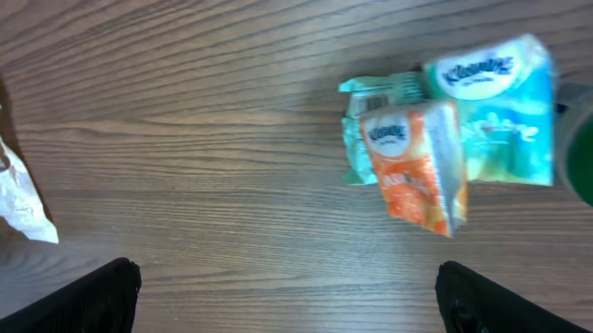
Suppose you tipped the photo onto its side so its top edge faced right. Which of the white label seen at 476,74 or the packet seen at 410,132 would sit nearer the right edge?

the white label

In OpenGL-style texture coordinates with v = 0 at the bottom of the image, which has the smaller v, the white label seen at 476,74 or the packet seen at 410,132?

the packet

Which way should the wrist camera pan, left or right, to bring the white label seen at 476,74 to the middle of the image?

right

